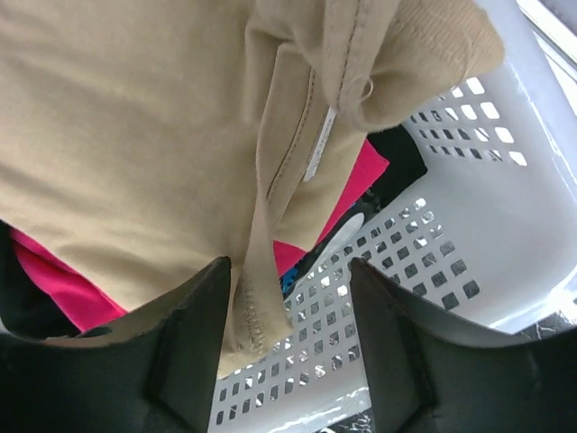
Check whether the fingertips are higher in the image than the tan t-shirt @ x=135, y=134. no
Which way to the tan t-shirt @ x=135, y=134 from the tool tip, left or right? left
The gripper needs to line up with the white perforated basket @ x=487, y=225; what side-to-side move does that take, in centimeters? 8.6 centimeters right
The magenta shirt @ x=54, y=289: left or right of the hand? left
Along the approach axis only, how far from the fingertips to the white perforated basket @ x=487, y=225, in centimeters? approx. 1.4 centimeters
